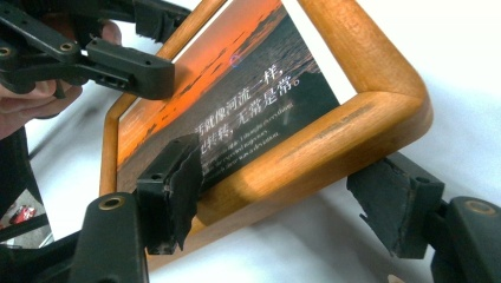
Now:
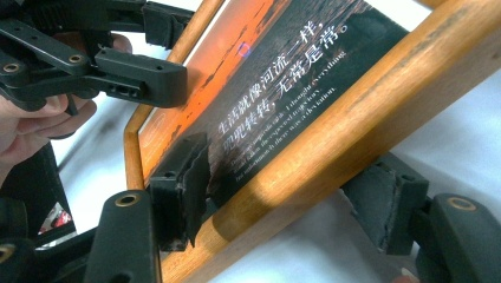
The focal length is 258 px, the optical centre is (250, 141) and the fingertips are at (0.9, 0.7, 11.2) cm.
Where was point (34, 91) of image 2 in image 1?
[24, 75]
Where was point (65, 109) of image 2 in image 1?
[53, 93]
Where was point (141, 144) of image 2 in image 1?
[120, 131]
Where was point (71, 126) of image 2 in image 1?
[57, 107]
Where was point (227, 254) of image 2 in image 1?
[205, 235]
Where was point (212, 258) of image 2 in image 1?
[190, 239]
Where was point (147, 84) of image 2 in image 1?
[135, 77]
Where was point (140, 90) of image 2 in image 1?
[128, 82]
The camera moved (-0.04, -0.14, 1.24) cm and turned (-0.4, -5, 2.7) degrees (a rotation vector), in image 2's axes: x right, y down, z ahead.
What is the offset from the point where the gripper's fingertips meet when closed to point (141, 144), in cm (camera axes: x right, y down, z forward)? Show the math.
Same point in image 1: (120, 131)
Lens distortion: small
Corrected for the turn = (120, 131) rotated by (0.4, 5, -2.7) degrees = (147, 135)
Disparity in y = 135 - 144 = -9 px, too small to triangulate
Depth ~ 16.7 cm
Right of the camera = (x - centre x) * depth / focal length = (141 - 250) * 16.7 / 258 = -7.1 cm
Down from the camera = (y - centre y) * depth / focal length = (144 - 141) * 16.7 / 258 = 0.2 cm
Offset = (right, down, depth) - fingertips = (-7.1, 0.2, 16.7) - (0.9, 0.7, 11.2) = (-8.0, -0.5, 5.5) cm
Is that point where the fingertips would close? no
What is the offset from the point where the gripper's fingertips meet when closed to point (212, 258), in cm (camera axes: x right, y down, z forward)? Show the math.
Same point in image 1: (190, 239)
Lens distortion: small
Corrected for the turn = (190, 239) rotated by (0.4, 5, -2.7) degrees = (218, 238)
Disparity in y = 238 - 258 = -20 px
Pixels from centre = 238 - 141 = 97 px
Depth = (focal length * move down - pixels from centre * move ahead) / disparity = (258 * (-0.14) - 97 * 1.24) / (-20) = (-36.12 - 120.28) / (-20) = -156.4 / (-20) = 7.8 cm
Right of the camera = (x - centre x) * depth / focal length = (212 - 250) * 7.8 / 258 = -1.1 cm
Down from the camera = (y - centre y) * depth / focal length = (258 - 141) * 7.8 / 258 = 3.5 cm
Offset = (right, down, depth) - fingertips = (-1.1, 3.5, 7.8) - (0.9, 0.7, 11.2) = (-2.0, 2.8, -3.4) cm
Is that point where the fingertips would close? maybe
